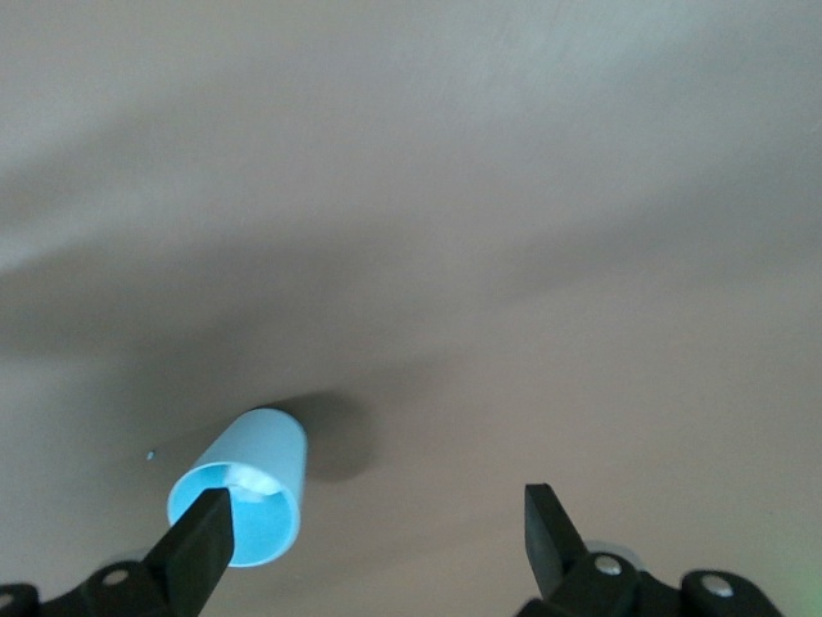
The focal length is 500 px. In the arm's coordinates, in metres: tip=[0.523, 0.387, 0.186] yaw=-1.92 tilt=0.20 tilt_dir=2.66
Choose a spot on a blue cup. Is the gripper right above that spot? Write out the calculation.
Blue cup: at (254, 462)
Going straight down, the gripper lands at: (402, 313)
Gap right in the picture: about -0.082 m
Gap up in the picture: about -0.063 m
Picture right, in the arm's axes = (cos(yaw), sin(yaw)) = (cos(-1.92), sin(-1.92)) = (-0.342, -0.940)
Picture up, in the arm's axes = (-sin(yaw), cos(yaw)) = (0.940, -0.342)
Move = gap right * picture right + gap up * picture up = -0.082 * (-0.342, -0.940) + (-0.063) * (0.940, -0.342) = (-0.031, 0.099) m
New position = tip + move = (0.523, 0.387) + (-0.031, 0.099) = (0.492, 0.486) m
Distance to move = sqrt((-0.031)^2 + 0.099^2) = 0.104 m
Lined up (within 0.02 m)? 0.104 >= 0.02, so no
